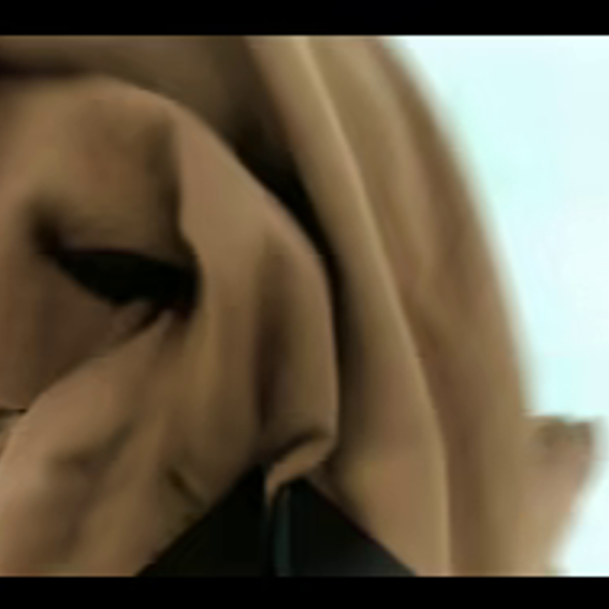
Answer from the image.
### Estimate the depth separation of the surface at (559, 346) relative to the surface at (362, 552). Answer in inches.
3.9

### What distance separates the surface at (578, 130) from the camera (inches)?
9.1

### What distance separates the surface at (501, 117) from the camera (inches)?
9.0

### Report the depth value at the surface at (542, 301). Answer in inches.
9.3

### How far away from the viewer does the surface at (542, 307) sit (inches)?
9.3

